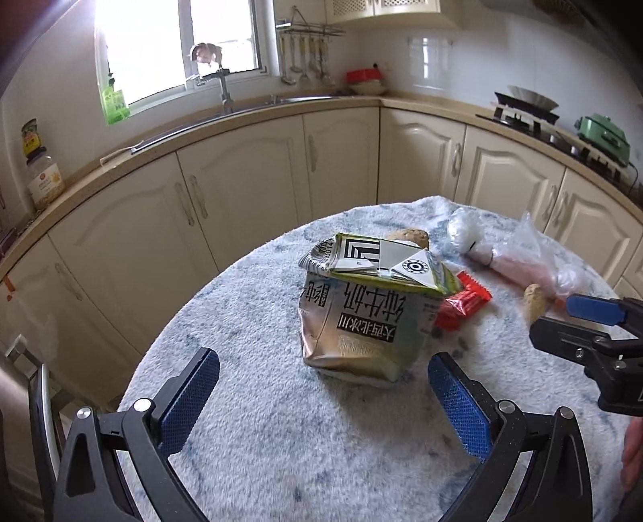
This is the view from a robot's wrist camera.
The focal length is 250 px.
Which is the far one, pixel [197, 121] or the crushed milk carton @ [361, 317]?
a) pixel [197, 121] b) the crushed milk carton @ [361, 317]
a)
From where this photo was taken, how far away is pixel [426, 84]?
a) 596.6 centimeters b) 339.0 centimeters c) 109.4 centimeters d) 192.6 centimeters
c)
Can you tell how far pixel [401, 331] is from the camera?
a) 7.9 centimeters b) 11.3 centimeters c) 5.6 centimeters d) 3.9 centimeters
b)
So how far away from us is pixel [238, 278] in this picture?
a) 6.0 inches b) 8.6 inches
b)
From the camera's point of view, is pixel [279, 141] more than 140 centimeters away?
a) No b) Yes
a)
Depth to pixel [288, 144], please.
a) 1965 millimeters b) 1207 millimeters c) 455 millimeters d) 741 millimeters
d)
